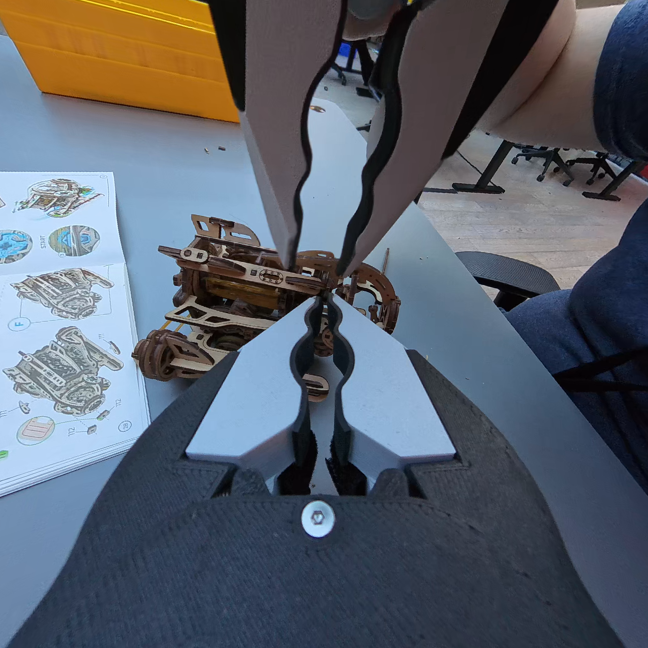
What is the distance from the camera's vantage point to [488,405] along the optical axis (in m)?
0.231

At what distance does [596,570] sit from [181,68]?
0.655 meters

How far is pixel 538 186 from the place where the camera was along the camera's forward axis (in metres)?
2.847

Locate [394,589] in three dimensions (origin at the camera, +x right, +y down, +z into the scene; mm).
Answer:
(11, 40, 42)

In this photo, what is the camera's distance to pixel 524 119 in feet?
0.934

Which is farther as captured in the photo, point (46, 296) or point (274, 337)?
point (46, 296)

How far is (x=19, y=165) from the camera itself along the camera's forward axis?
0.928 feet

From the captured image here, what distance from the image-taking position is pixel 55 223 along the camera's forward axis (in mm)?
242

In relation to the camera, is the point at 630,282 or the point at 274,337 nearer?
the point at 274,337

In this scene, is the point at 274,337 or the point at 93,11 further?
the point at 93,11

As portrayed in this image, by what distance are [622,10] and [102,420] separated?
1.559 ft

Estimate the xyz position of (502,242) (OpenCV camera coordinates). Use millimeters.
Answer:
(1252, -571, 1952)

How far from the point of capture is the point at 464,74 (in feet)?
0.277

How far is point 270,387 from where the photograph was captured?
0.082 m

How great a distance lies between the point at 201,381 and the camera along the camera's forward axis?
3.33 inches

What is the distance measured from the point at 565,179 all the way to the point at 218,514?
177.73 inches

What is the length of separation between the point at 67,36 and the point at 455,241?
190.4 cm
